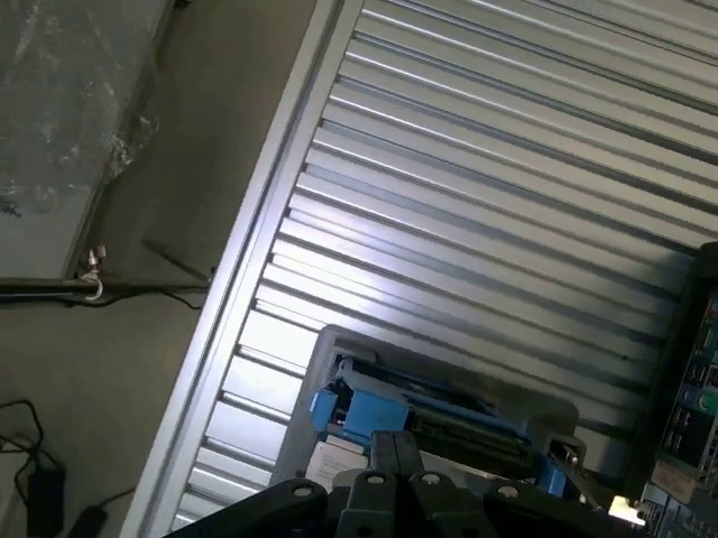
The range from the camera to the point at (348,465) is 33.0 centimeters.
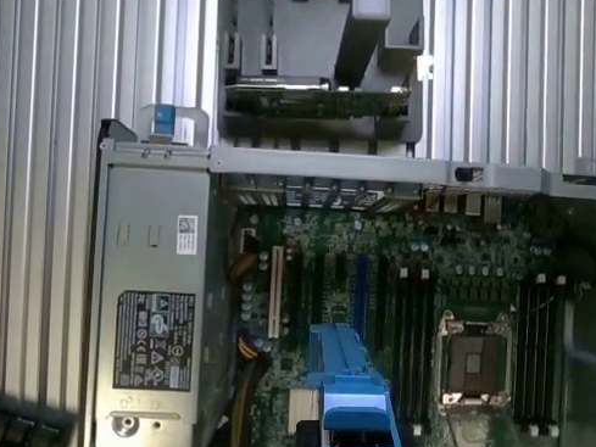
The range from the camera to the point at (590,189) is 33.8 centimeters.
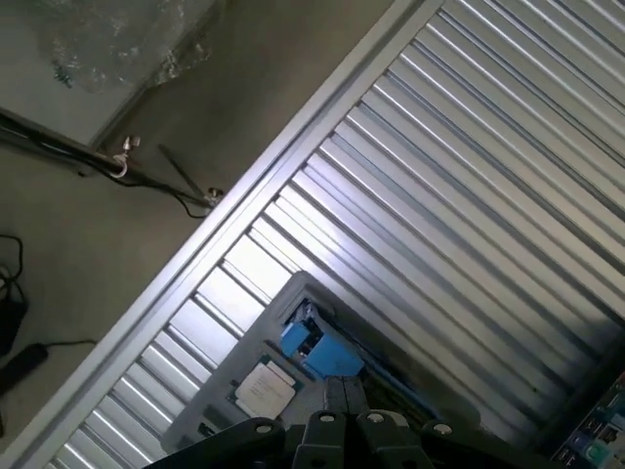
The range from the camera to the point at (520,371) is 35.0 centimeters.
